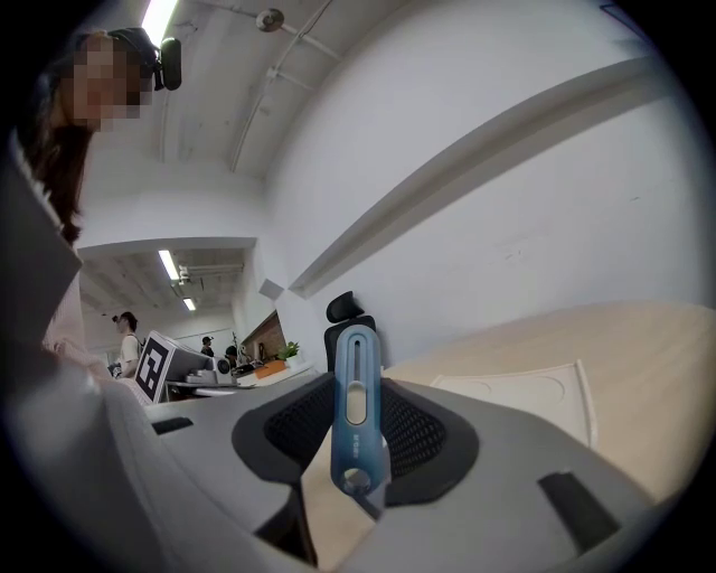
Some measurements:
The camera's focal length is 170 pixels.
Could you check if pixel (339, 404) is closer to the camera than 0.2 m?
yes
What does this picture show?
A gripper with black-padded jaws holds a translucent blue, slotted tool that looks like a utility knife above a light-coloured table in a white room.
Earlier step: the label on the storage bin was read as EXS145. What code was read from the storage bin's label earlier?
EXS145
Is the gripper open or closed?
It is closed around a blue tool.
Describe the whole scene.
In the foreground, grey gripper jaws with black textured pads hold a translucent blue tool over a pale wooden table with a white tray-like item on it. A person with long hair and head-mounted gear leans in at the left, with their face blurred out. Behind them is a white room with strip lights, a black office chair, a black-and-white marker, a plant and other people in the distance.
